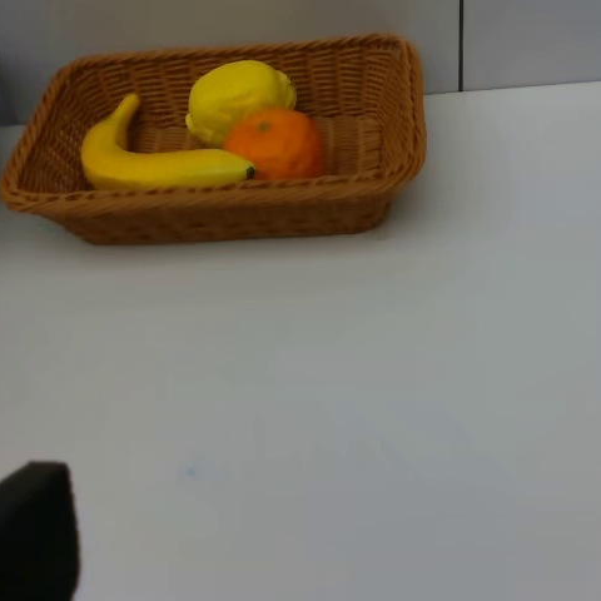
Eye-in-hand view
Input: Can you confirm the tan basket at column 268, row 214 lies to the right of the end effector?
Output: no
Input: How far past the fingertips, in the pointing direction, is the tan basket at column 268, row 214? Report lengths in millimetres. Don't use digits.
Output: four hundred sixteen millimetres
